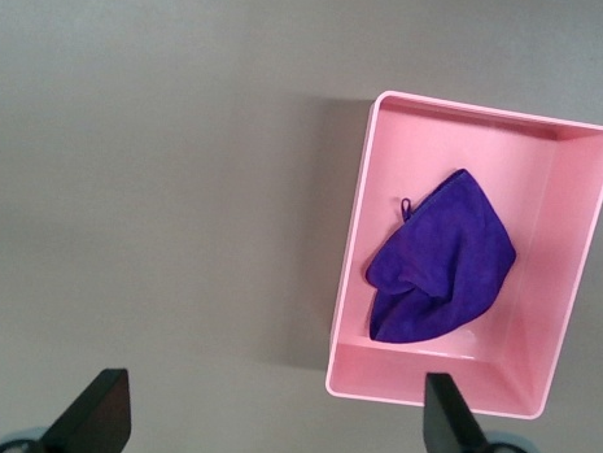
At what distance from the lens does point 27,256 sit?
1.983ft

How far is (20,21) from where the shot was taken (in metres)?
0.53

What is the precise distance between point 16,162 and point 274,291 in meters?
0.33

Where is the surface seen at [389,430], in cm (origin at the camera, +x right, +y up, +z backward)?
(11.6, -26.6, -66.5)

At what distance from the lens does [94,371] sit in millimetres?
645

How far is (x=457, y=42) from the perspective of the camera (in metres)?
0.54

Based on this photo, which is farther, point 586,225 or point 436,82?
point 436,82

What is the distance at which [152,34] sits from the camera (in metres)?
0.54

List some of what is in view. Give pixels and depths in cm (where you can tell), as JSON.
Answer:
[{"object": "pink bin", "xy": [352, 264]}, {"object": "cloth", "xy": [442, 261], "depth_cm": 57.8}]

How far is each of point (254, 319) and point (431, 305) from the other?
214 millimetres

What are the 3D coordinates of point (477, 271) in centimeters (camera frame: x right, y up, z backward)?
(20.4, -5.2, -57.6)

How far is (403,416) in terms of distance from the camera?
0.66 meters

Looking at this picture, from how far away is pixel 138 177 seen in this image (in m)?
0.58

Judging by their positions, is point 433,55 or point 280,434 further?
point 280,434

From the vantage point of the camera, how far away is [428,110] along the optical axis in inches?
21.82

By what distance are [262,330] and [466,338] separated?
0.26m

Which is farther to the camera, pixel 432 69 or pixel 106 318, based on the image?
pixel 106 318

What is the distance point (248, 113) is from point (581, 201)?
36.8 cm
